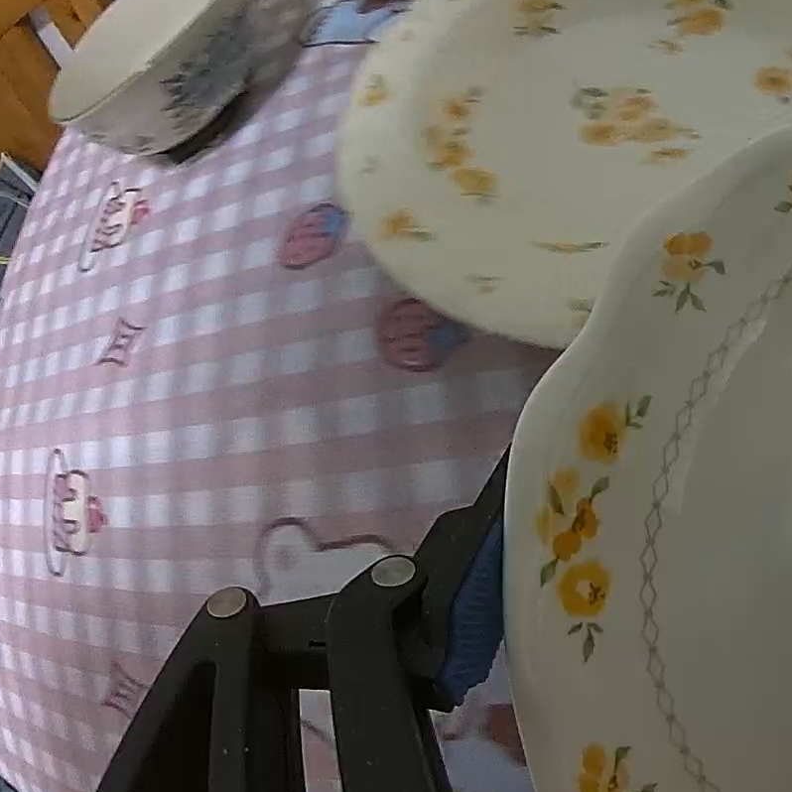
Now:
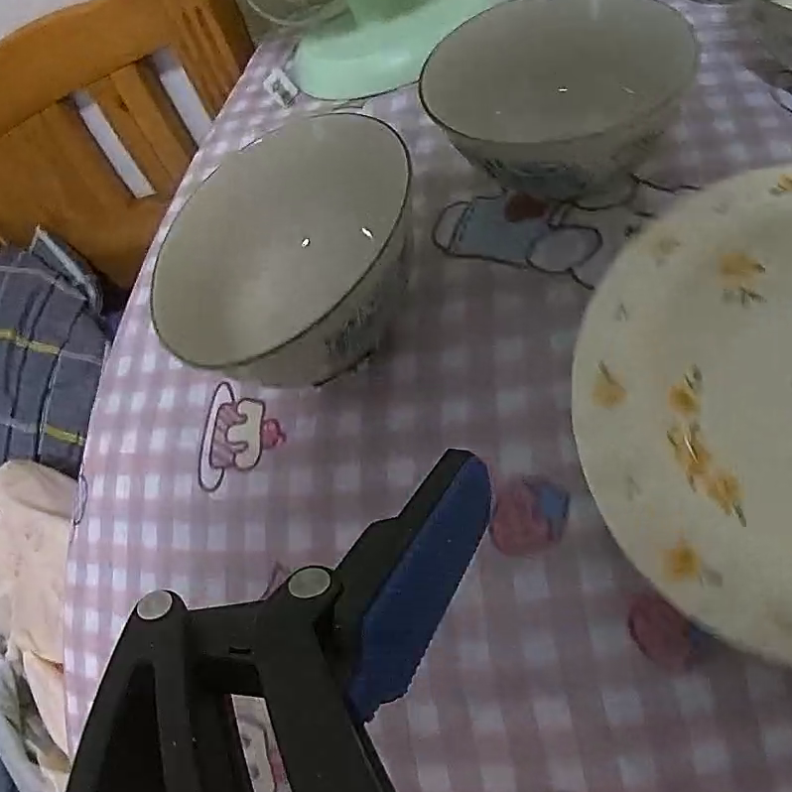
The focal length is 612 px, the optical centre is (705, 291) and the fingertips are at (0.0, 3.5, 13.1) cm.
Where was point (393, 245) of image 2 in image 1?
[224, 5]
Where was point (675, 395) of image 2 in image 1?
[446, 105]
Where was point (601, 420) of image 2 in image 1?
[359, 117]
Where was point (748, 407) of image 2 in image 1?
[524, 118]
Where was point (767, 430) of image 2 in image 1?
[540, 136]
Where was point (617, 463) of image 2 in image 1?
[361, 148]
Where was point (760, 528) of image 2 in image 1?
[505, 212]
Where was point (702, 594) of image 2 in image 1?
[407, 255]
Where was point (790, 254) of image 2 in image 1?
out of view
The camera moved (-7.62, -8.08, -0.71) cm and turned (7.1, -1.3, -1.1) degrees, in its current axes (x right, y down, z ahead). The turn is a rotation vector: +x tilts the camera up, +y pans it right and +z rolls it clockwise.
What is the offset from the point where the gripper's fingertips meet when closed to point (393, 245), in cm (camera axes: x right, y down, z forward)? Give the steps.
In image 1: (224, 5)
Lens distortion: too large to triangulate
Depth ≈ 18.8 cm
Right of the camera ≈ -10.6 cm
Down from the camera ≈ -1.6 cm
Offset = (right, down, depth) - fingertips = (-10.6, -1.6, 18.8) - (0.0, 3.5, 13.1) = (-10.6, -5.1, 5.7) cm
Between the fingers? no
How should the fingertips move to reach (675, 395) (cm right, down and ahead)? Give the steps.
In image 1: (446, 105)
Lens distortion: too large to triangulate
Depth ≈ 21.4 cm
Right of the camera = (x - centre x) * depth / focal length = (675 - 705) * 21.4 / 612 = -1.0 cm
Down from the camera = (y - centre y) * depth / focal length = (395 - 291) * 21.4 / 612 = 3.6 cm
Offset = (right, down, depth) - fingertips = (-1.0, 3.6, 21.4) - (0.0, 3.5, 13.1) = (-1.0, 0.1, 8.3) cm
Between the fingers? no
